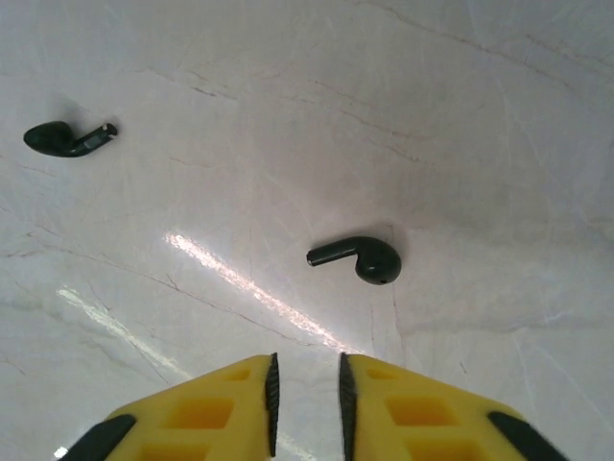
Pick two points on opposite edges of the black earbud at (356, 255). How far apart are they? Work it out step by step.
Real span ≈ 2.8 cm
Edges: (322, 246), (400, 268)
Span in the image = √((400 − 322)² + (268 − 246)²) = 81 px
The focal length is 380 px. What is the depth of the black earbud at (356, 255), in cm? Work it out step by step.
Depth = focal length × real span / span in the image = 380 × 2.8 / 81 = 13.1 cm
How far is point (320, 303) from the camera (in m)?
0.145
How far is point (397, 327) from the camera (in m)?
0.140
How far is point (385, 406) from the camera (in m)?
0.066
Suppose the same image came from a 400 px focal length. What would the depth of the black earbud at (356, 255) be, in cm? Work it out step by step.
Depth = focal length × real span / span in the image = 400 × 2.8 / 81 = 13.8 cm
